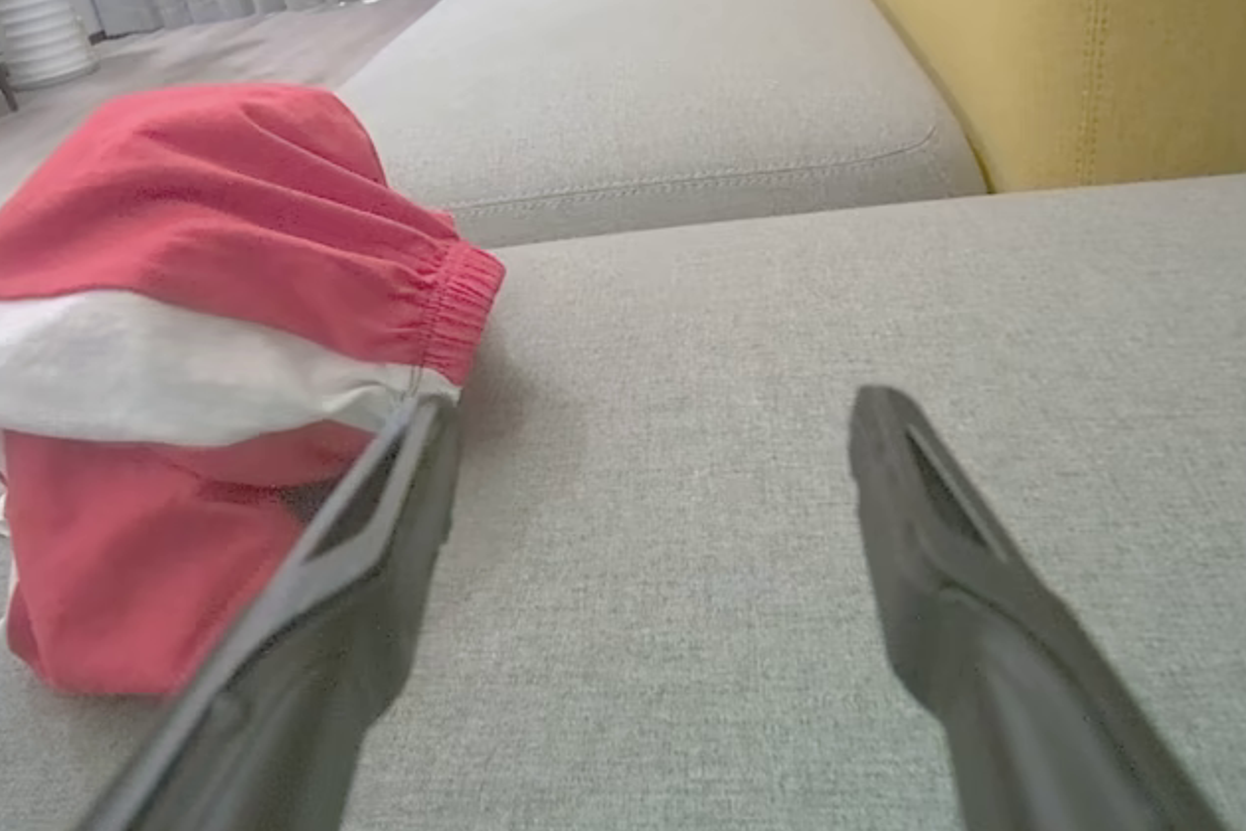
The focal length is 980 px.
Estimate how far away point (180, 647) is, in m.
0.218
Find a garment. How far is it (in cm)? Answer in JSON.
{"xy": [212, 297], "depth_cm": 23.7}
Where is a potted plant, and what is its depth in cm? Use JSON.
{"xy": [46, 50], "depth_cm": 313.2}
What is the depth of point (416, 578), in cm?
9.0
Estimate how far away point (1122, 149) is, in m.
0.542
